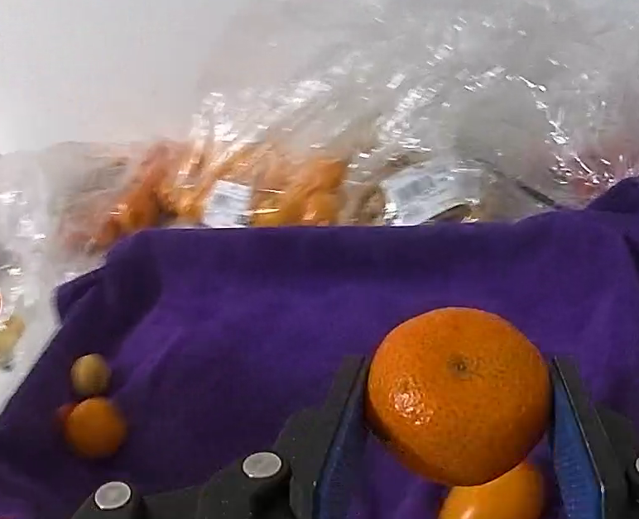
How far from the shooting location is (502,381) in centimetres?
9.6

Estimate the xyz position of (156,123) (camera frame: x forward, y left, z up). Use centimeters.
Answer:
(51.7, 18.1, 14.0)

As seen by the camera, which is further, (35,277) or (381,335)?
(35,277)

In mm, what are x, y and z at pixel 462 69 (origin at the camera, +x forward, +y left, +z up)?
(295, -86, 120)

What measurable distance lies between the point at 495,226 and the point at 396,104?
129 mm

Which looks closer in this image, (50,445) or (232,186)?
(50,445)

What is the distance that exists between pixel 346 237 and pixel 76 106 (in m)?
0.45

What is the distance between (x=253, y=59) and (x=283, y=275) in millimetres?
185

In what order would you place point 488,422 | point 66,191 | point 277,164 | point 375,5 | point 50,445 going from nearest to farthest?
1. point 488,422
2. point 50,445
3. point 375,5
4. point 277,164
5. point 66,191

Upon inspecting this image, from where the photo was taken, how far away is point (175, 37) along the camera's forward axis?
44.6cm

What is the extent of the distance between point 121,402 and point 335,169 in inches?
8.38

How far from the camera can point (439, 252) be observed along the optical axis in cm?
26.6

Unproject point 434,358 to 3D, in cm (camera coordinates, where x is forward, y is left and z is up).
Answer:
(10.2, -2.3, -2.1)

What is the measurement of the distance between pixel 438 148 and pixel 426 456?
0.24m

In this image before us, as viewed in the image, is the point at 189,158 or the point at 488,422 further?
the point at 189,158

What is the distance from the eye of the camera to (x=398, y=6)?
0.33 m

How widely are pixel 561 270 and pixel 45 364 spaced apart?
31.2cm

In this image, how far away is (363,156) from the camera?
0.34 metres

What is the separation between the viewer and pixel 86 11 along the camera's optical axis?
467 mm

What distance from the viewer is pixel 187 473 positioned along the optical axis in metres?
0.23

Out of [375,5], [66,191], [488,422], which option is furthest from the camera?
[66,191]

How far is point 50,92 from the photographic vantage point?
1.836 feet

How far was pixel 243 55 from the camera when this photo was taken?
38.8 centimetres
